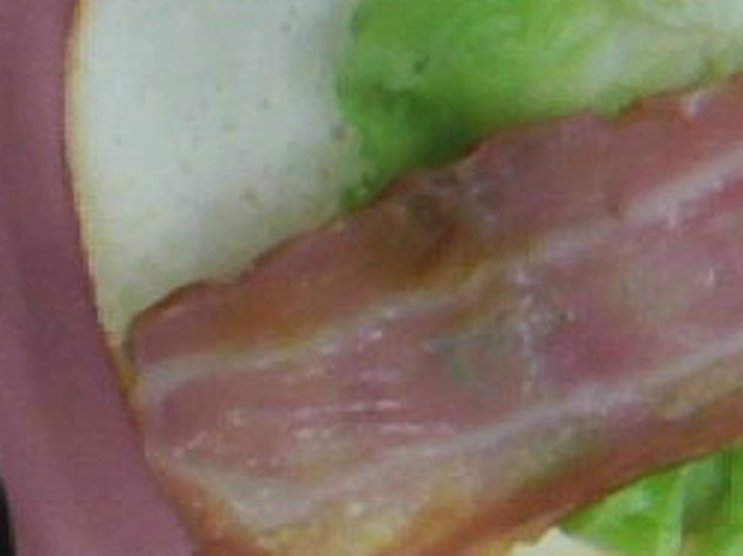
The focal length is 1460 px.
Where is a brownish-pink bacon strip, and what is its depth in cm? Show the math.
Location: (566, 312)
Opposite edges: (592, 116), (732, 439)
Size in pixels = √((732 − 592)² + (439 − 116)²) = 352 px
Physical size ≈ 4.3 cm
Distance = focal length × physical size ÷ size in pixels = 1460 × 4.3 ÷ 352 = 17.8 cm
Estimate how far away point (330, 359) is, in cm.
16.1
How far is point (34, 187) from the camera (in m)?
0.171
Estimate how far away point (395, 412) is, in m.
0.163
